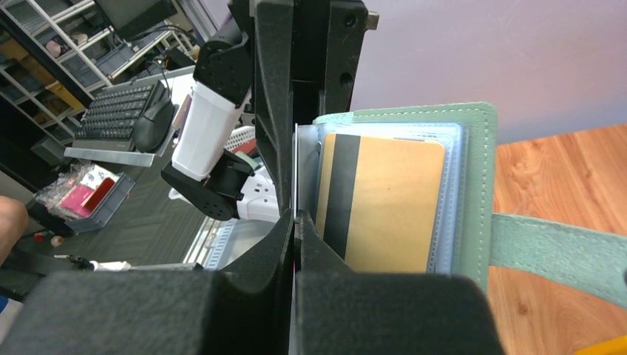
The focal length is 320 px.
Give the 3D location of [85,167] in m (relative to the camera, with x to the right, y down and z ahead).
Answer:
(-2.357, -0.085, 3.299)

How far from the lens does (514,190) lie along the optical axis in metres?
0.566

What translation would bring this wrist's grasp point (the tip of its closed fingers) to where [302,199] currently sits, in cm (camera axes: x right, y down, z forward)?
(0.2, -0.8, 1.0)

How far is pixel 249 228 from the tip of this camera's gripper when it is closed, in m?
0.680

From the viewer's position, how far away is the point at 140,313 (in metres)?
0.031

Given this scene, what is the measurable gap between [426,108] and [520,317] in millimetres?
450

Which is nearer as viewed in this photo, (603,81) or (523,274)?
(523,274)

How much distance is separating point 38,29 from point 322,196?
4535 mm

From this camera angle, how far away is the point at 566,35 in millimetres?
520

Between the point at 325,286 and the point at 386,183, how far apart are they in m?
0.098

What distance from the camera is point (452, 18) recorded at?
53.9 cm

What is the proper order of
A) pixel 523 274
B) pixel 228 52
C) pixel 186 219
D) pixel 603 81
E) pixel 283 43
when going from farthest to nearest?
pixel 186 219 > pixel 603 81 > pixel 523 274 > pixel 228 52 > pixel 283 43

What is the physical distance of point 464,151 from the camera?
4.38 inches

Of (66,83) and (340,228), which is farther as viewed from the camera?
(66,83)

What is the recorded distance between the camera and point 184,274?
0.110ft

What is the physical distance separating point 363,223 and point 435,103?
1.959ft

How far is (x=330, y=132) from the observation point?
0.148 m

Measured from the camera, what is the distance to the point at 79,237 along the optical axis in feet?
10.160

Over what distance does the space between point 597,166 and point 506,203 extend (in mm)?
157

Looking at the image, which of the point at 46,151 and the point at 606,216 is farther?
the point at 46,151

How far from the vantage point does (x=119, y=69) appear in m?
3.783

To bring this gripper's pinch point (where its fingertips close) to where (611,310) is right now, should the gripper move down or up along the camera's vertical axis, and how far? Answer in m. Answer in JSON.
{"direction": "down", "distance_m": 0.149}

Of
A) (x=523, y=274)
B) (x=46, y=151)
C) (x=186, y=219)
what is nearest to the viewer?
(x=523, y=274)

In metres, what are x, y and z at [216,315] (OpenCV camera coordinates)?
(-0.011, 0.016, 0.036)

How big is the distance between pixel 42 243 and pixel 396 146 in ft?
14.407

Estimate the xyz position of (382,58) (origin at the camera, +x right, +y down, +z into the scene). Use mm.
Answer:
(138, -225, 608)

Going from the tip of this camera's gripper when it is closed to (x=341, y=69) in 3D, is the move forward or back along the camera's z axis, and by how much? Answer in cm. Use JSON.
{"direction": "forward", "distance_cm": 3.9}
